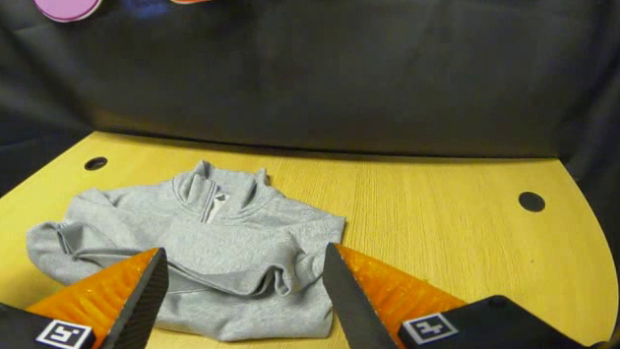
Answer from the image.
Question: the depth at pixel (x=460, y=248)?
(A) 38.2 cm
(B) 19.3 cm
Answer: A

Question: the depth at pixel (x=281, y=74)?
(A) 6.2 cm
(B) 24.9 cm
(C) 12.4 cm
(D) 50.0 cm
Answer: D

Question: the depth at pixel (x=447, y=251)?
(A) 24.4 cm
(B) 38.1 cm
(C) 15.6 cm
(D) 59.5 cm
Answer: B

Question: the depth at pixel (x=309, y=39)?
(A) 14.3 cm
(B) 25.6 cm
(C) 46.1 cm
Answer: C

